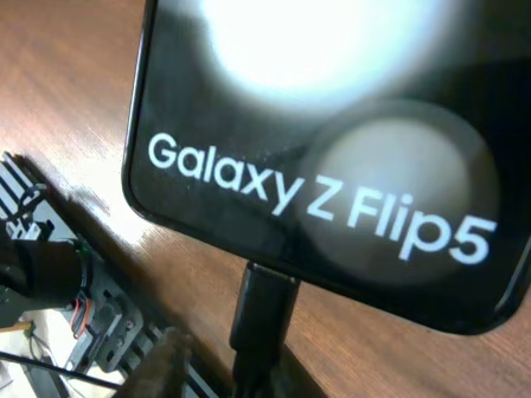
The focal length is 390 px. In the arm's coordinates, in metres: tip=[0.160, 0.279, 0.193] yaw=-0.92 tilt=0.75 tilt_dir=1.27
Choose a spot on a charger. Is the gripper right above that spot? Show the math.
Charger: at (262, 313)
Where the gripper would land: (362, 298)
Gap right in the image: about 0.017 m, ignoring height (the point only appears left of the landing spot because of the viewpoint)
Gap up in the image: about 0.011 m, ignoring height (the point only appears below the landing spot because of the viewpoint)
Image right, in the arm's axes = (cos(yaw), sin(yaw)) = (cos(-0.92), sin(-0.92)) = (0.606, -0.796)
Image up, in the arm's axes = (-sin(yaw), cos(yaw)) = (0.796, 0.606)
Move = gap right * image right + gap up * image up = 0.017 * (0.606, -0.796) + 0.011 * (0.796, 0.606) = (0.019, -0.007) m
Target = tip + move = (0.160, 0.279) + (0.019, -0.007) = (0.179, 0.272) m
Length of the move = sqrt(0.019^2 + (-0.007)^2) = 0.02025 m
Lined up (within 0.02 m)? 0.02025 >= 0.02, so no
